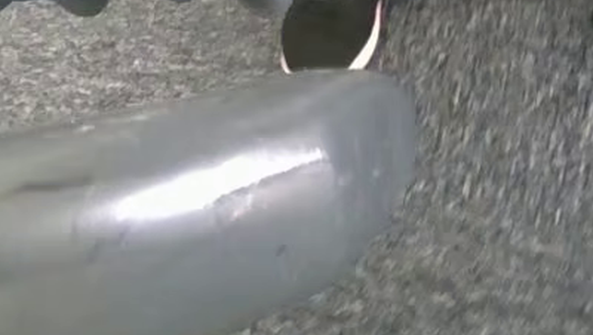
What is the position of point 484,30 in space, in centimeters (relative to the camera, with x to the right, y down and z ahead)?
(13.3, -10.0, 48.2)

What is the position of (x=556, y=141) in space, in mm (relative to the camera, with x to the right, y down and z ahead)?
(166, -18, 448)

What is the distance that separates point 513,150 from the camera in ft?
1.483

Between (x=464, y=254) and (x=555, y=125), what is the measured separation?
10.5 cm

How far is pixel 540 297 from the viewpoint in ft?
1.387

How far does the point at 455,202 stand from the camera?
449 millimetres

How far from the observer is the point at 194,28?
21.17 inches

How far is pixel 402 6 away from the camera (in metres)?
0.501

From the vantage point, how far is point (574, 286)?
1.380ft

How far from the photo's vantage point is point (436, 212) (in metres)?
0.450

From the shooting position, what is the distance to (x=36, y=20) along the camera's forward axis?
581 mm

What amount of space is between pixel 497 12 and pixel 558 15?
39 mm

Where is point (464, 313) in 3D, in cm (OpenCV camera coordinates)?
(10.1, 8.9, 42.8)

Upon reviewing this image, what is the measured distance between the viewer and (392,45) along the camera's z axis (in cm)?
49.4
